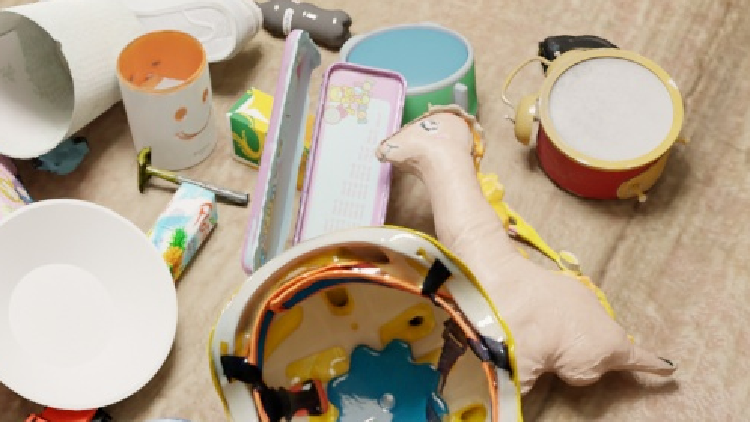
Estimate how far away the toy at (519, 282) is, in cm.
110.3
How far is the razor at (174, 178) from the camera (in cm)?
125.0
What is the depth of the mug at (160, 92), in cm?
126.9
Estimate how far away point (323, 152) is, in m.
1.12
